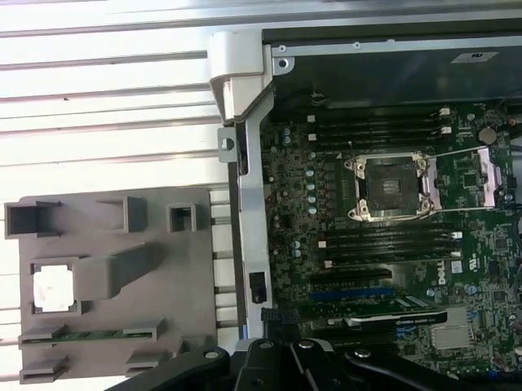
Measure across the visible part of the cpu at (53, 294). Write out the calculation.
Real size ≈ 4.9 cm
Opposite edges: (52, 266), (54, 311)
Size in the image = √((54 − 52)² + (311 − 266)²) = 45 px
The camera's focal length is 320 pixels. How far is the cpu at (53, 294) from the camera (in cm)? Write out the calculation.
Depth = focal length × real size / size in the image = 320 × 4.9 / 45 = 34.8 cm
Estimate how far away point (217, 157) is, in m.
0.376
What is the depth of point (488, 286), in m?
0.361
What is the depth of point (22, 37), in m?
0.376
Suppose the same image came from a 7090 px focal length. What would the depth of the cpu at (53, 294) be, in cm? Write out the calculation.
Depth = focal length × real size / size in the image = 7090 × 4.9 / 45 = 772.0 cm
